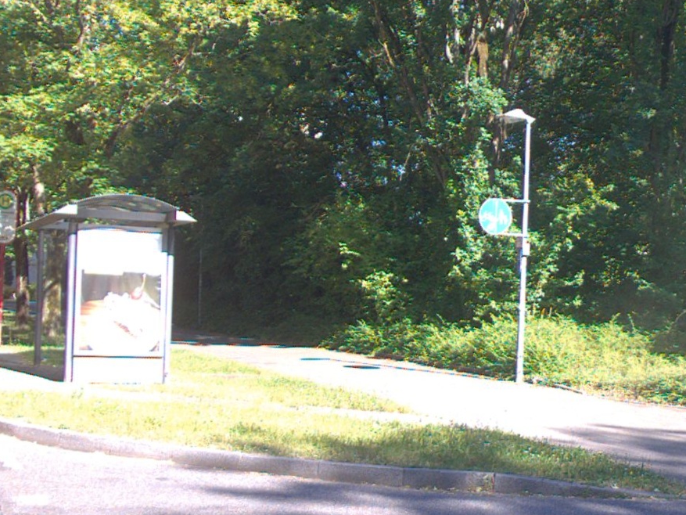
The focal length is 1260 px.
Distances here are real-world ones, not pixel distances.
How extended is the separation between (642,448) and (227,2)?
14.1 m

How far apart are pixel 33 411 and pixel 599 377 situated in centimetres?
996

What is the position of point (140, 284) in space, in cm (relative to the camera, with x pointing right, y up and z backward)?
(-302, -39, -1962)

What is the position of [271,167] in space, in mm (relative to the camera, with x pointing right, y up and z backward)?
(-2054, 2507, -37783)

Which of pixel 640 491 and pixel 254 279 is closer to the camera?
pixel 640 491

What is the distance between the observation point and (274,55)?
113 ft

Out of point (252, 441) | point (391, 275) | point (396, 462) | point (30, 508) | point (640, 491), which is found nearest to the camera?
point (30, 508)

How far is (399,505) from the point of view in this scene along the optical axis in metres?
9.38

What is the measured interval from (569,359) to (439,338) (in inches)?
192

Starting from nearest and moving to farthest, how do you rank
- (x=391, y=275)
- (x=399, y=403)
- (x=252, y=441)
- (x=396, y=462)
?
(x=396, y=462), (x=252, y=441), (x=399, y=403), (x=391, y=275)

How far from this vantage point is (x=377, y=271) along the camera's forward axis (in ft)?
100.0

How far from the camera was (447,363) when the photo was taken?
2516 cm

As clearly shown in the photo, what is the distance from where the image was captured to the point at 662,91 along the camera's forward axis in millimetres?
26936

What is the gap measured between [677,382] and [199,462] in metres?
9.58

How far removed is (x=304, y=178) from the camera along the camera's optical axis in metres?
36.4

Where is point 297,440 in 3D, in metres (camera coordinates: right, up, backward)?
(-0.42, -1.65, -12.07)

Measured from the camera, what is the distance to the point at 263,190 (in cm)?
3955

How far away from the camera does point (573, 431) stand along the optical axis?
48.9 feet

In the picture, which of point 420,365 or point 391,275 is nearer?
point 420,365

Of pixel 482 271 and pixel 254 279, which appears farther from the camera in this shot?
pixel 254 279

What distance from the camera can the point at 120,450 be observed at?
1220 cm

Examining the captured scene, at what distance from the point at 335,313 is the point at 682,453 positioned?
21.2 m

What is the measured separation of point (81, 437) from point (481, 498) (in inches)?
175
